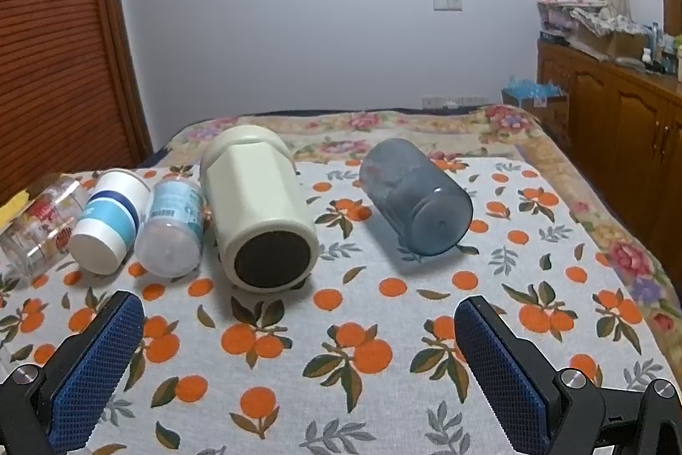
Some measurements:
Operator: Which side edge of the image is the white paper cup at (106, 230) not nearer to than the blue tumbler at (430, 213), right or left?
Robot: Right.
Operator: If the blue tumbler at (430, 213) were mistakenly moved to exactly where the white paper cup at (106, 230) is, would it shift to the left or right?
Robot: Left.
